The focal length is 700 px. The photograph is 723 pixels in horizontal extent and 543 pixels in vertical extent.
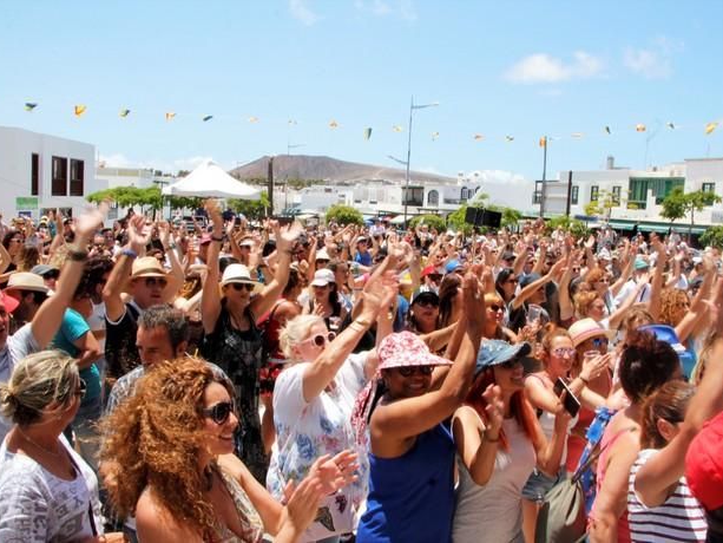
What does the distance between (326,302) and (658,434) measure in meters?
3.80

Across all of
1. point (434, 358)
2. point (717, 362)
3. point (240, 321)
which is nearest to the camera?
point (717, 362)

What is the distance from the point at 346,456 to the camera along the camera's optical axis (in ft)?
7.88

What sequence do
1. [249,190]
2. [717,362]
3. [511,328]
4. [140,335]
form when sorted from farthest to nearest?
[249,190] > [511,328] > [140,335] > [717,362]

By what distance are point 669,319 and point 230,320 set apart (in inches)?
130

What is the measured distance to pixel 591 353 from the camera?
14.6 feet

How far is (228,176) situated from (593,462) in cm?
1274

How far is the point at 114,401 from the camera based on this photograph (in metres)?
3.26

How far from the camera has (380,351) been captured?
2.93 m

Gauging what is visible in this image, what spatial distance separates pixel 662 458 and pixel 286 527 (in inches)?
49.0

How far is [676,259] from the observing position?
806cm

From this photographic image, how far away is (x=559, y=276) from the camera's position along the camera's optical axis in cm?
878

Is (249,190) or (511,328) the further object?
(249,190)

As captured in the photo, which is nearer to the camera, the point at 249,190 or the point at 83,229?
the point at 83,229

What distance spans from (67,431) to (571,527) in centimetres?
271

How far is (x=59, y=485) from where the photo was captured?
7.94 ft

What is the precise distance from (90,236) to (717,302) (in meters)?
3.10

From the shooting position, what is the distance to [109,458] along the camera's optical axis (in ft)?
7.59

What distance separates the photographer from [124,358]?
4.30m

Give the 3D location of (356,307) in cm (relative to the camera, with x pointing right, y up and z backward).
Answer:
(-3, -23, -436)

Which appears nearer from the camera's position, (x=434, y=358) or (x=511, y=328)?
(x=434, y=358)

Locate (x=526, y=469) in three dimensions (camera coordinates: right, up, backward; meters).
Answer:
(0.74, -0.88, -3.09)

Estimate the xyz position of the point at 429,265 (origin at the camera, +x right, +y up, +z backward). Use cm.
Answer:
(87, 8, -886)
